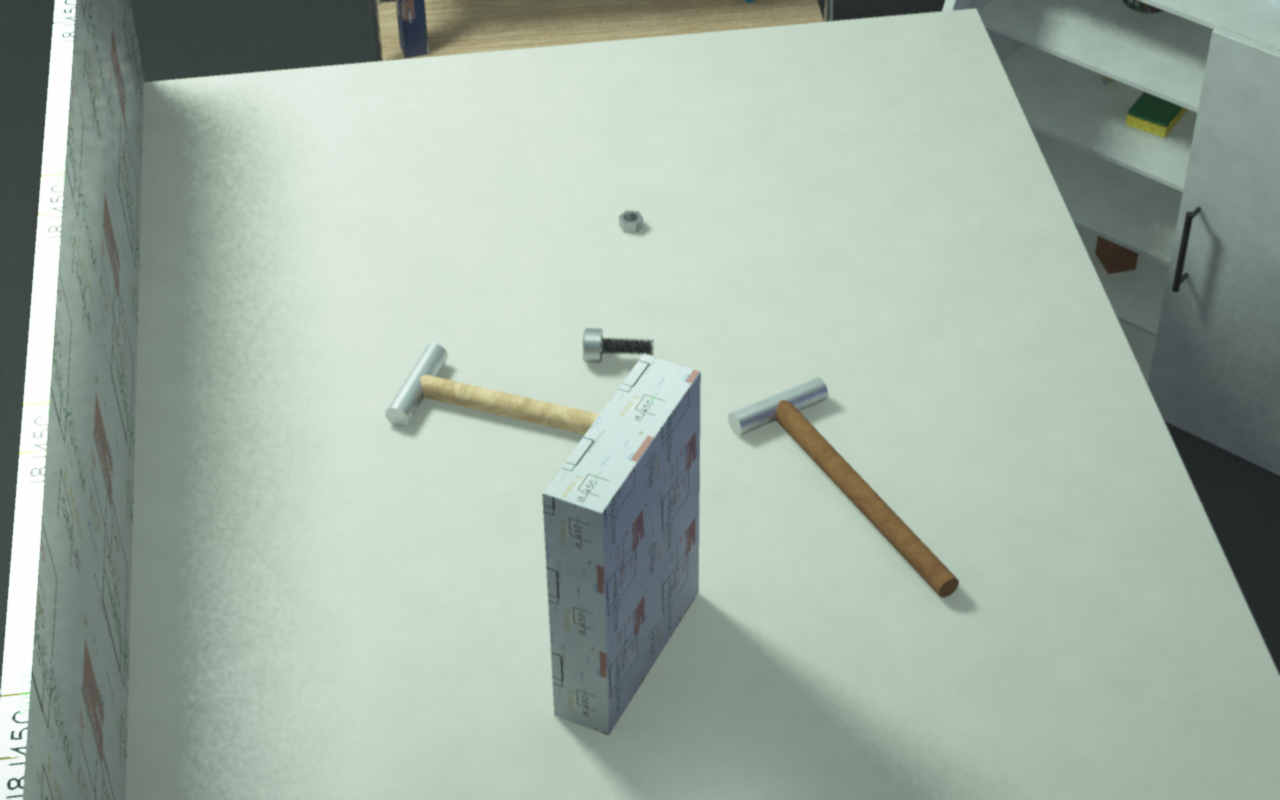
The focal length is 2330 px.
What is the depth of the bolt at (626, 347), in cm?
256.0
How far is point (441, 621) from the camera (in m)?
2.279
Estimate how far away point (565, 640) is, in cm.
210.8
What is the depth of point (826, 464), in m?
2.407
